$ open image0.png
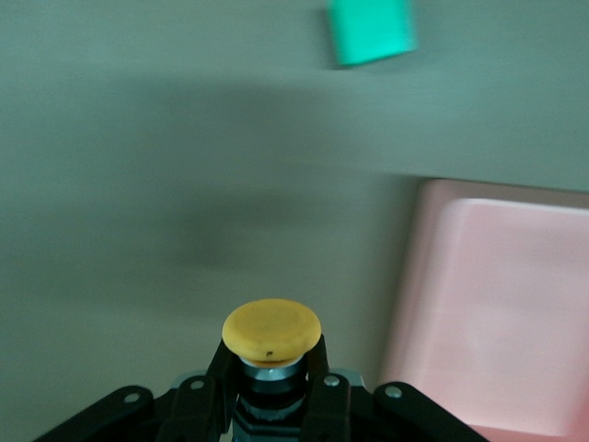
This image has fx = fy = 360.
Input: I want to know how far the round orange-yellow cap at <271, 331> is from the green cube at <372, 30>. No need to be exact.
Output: 23 cm
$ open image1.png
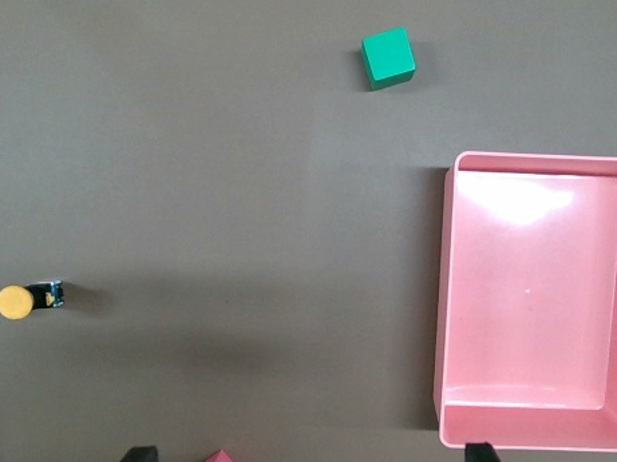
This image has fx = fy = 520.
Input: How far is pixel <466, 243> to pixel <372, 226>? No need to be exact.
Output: 12 cm
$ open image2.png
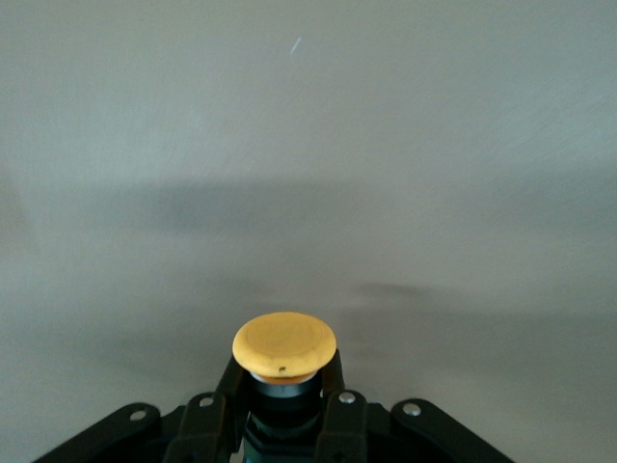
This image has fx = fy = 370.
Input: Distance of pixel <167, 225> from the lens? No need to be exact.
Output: 24 cm
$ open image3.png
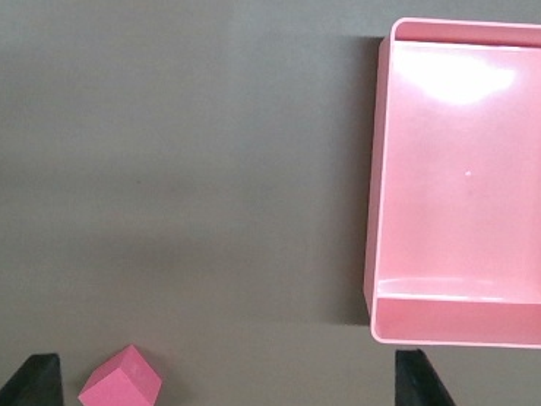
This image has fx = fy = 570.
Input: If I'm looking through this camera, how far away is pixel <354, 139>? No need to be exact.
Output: 64 cm
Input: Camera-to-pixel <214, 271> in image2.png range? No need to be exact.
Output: 24 cm
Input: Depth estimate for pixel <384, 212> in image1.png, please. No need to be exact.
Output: 64 cm
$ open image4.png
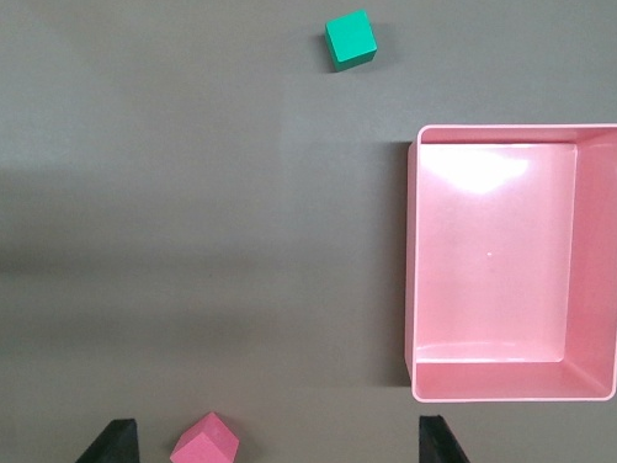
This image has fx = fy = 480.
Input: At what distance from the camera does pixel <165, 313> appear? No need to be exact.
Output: 65 cm
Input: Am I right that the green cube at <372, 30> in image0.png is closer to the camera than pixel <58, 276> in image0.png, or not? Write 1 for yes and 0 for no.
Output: 1
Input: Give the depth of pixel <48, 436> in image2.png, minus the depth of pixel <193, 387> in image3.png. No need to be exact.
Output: -41 cm
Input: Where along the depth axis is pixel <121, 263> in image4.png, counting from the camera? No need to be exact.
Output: 65 cm
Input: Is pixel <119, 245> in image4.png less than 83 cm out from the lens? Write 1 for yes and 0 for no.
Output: 1
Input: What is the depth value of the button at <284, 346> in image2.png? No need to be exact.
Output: 14 cm
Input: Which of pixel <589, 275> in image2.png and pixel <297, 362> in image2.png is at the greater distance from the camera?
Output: pixel <589, 275> in image2.png
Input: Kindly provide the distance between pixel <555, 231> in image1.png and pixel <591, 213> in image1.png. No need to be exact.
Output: 5 cm
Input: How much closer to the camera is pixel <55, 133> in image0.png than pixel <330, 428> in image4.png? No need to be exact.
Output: 30 cm
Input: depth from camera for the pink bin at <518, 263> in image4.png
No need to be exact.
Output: 64 cm
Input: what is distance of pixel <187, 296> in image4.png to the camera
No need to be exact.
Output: 65 cm
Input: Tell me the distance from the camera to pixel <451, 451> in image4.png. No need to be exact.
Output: 12 cm
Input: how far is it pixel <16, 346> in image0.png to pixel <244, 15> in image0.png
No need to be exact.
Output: 50 cm
